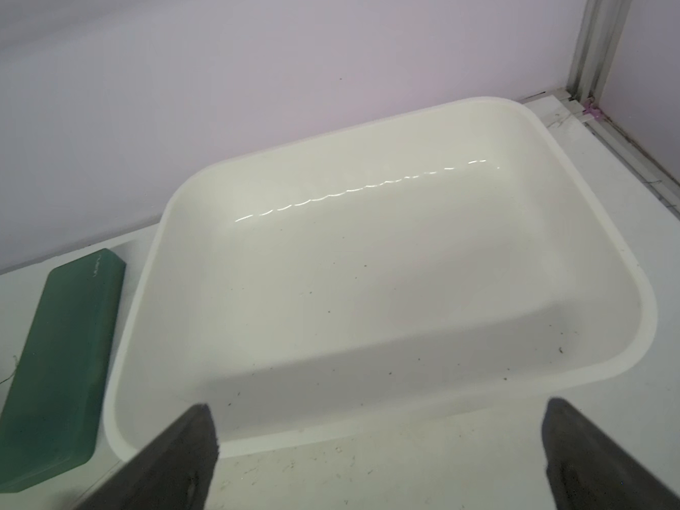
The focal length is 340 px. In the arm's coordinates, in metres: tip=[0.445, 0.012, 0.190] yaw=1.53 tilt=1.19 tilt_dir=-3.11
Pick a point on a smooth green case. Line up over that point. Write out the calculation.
Smooth green case: pixel (45, 436)
Spot straight below the gripper: (425, 494)
Gap right in the image ≈ -0.293 m
Gap up in the image ≈ 0.036 m
Image right, in the arm's axes = (cos(yaw), sin(yaw)) = (cos(1.53), sin(1.53)) = (0.041, 0.999)
Image up, in the arm's axes = (-sin(yaw), cos(yaw)) = (-0.999, 0.041)
Move = gap right × image right + gap up × image up = -0.293 × (0.041, 0.999) + 0.036 × (-0.999, 0.041) = (-0.048, -0.291) m
New position = tip + move = (0.445, 0.012) + (-0.048, -0.291) = (0.397, -0.279) m
Length of the move = √((-0.048)² + (-0.291)²) = 0.295 m
Lined up to begin with (within 0.02 m)? 0.295 ≥ 0.02, so no
